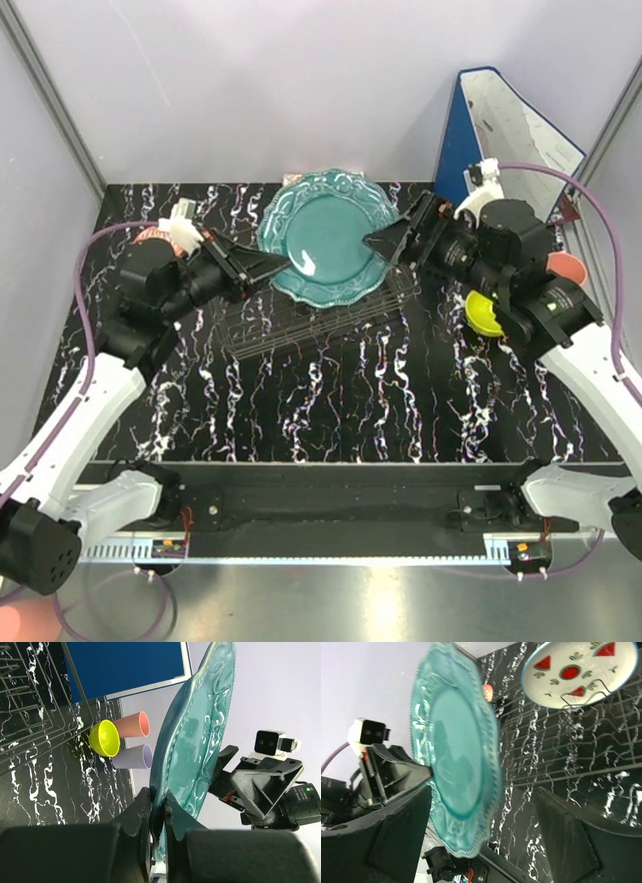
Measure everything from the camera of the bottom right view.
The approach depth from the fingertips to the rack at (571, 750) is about 24.9 cm.
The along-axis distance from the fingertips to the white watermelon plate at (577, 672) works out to 31.0 cm.
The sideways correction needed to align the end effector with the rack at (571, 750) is 21.7 cm to the right.
